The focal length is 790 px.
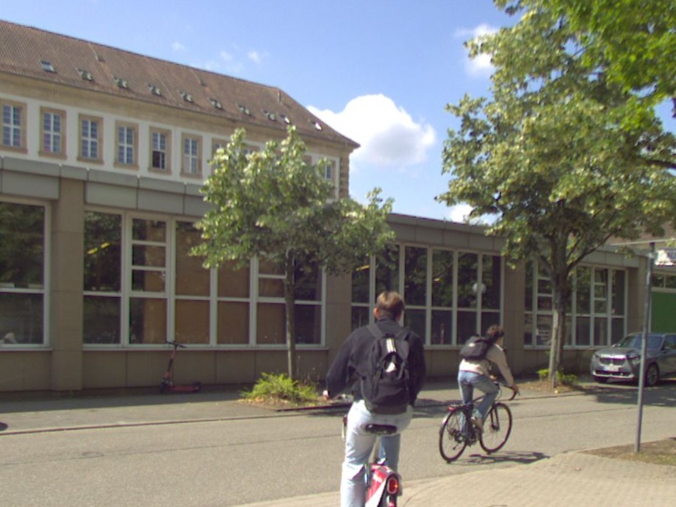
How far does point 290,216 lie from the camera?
1616 centimetres

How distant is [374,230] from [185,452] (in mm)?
8067

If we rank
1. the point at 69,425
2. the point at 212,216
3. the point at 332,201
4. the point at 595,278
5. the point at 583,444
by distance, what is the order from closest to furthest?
1. the point at 583,444
2. the point at 69,425
3. the point at 332,201
4. the point at 212,216
5. the point at 595,278

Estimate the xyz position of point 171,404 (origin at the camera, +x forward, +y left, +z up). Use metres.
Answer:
(18.46, 3.95, -3.50)

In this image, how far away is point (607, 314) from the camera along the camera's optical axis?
3068 centimetres

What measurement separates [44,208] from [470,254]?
525 inches

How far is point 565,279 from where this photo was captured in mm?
22724

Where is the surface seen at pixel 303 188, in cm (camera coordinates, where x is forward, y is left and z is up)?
(1613, 70, 127)

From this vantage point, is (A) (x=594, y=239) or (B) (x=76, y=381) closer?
(B) (x=76, y=381)

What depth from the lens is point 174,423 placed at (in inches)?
589

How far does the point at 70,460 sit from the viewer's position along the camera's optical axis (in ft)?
34.2

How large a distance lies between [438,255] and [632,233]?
18.9ft

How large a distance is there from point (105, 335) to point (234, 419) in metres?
4.81

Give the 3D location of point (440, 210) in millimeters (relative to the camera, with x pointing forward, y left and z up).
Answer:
(22202, -2844, 1132)

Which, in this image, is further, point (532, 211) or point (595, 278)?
point (595, 278)

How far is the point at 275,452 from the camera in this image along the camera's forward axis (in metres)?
11.7

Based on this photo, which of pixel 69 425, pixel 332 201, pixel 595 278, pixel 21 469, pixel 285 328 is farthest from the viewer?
pixel 595 278

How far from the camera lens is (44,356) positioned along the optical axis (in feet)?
55.1

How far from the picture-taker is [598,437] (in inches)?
561

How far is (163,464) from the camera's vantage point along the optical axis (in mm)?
10195

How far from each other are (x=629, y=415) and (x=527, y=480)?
997cm

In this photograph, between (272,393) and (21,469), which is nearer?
(21,469)

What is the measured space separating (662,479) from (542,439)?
4.55 meters
